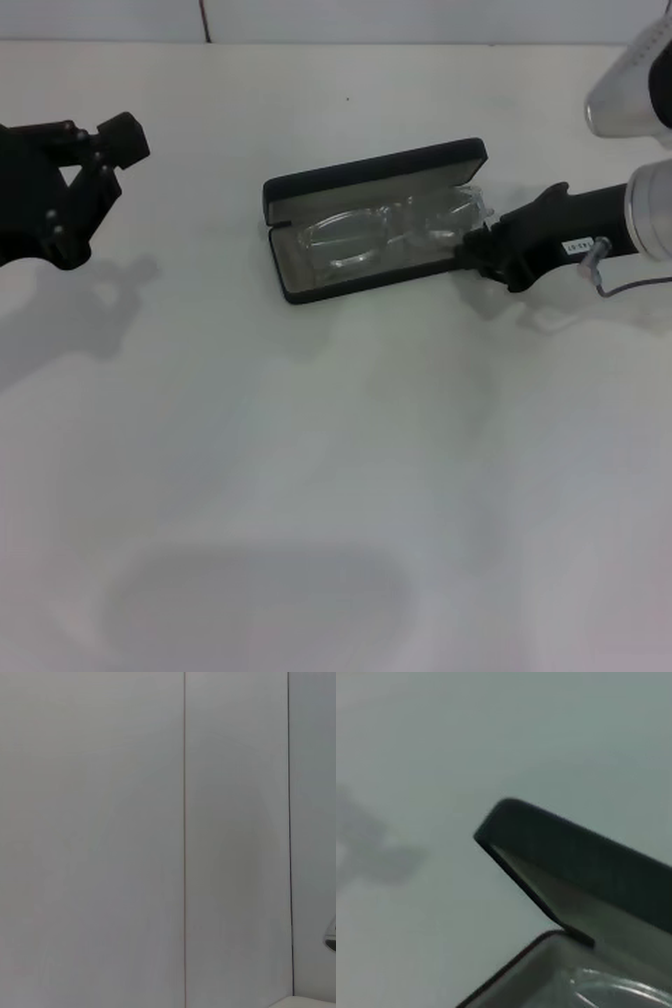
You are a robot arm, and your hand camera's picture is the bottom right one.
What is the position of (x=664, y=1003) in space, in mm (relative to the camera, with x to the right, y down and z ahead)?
(51, 52, 258)

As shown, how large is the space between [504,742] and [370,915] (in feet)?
0.438

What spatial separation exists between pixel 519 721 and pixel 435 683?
71 mm

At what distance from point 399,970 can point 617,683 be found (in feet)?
0.756

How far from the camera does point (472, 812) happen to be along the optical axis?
382 mm

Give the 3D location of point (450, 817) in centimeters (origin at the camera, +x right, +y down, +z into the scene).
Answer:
(-2.4, -1.0, 38.1)

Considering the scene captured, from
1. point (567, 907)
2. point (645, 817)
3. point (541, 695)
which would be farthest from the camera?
point (541, 695)

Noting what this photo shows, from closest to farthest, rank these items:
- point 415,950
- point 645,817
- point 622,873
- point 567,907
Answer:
1. point 622,873
2. point 567,907
3. point 415,950
4. point 645,817

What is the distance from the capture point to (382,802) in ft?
1.304

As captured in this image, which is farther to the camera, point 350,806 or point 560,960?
point 350,806

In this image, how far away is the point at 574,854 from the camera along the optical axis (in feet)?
0.724

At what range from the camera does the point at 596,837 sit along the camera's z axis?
0.719 feet

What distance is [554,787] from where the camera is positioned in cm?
38.9

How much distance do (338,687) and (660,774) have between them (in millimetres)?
212

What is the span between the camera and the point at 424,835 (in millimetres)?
373

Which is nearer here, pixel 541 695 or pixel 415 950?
pixel 415 950

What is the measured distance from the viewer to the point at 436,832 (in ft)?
1.222

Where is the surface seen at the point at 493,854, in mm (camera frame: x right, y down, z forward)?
(-3, 4, 247)

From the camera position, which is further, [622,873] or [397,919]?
[397,919]

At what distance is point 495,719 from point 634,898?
0.844 ft

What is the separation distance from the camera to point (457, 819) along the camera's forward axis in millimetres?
379

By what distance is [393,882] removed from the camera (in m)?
0.349
